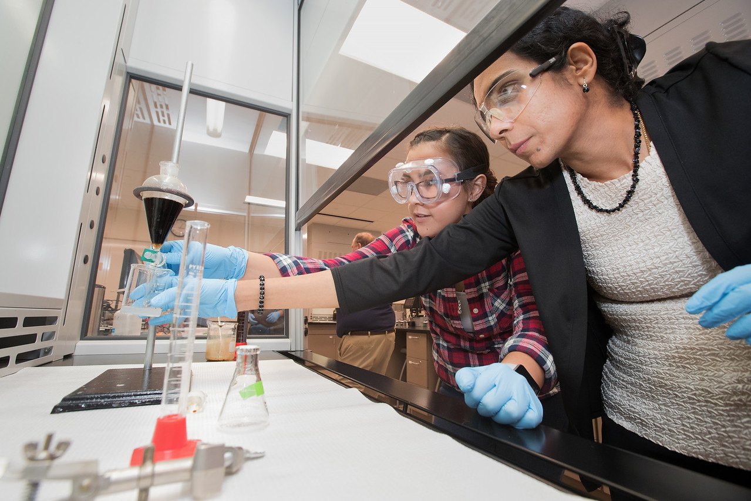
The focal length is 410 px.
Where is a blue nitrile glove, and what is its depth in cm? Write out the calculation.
Position in the image: (206, 301)
Edges: (151, 305), (233, 295)
Size in pixels = √((233 − 151)² + (305 − 295)²) = 83 px
Real size ≈ 15.5 cm
Depth = focal length × real size / size in pixels = 410 × 15.5 / 83 = 76.6 cm
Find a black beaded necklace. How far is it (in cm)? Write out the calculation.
Position in the image: (632, 172)
Edges: (592, 209), (638, 110)
Size in pixels = √((638 − 592)² + (209 − 110)²) = 109 px
Real size ≈ 19.2 cm
Depth = focal length × real size / size in pixels = 410 × 19.2 / 109 = 72.2 cm
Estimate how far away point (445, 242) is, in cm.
84.5
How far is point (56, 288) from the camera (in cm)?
107.3
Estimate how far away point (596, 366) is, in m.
0.802
